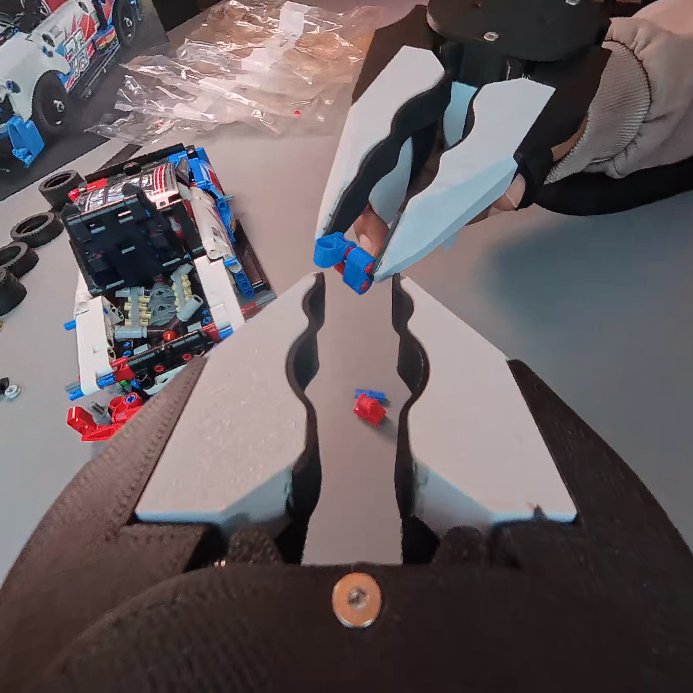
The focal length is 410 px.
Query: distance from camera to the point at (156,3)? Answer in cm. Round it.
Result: 80
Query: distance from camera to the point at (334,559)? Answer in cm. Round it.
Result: 18
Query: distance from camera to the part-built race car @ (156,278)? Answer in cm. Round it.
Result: 28
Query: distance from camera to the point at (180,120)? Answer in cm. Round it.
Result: 49
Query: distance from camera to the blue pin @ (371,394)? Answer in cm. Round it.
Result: 22
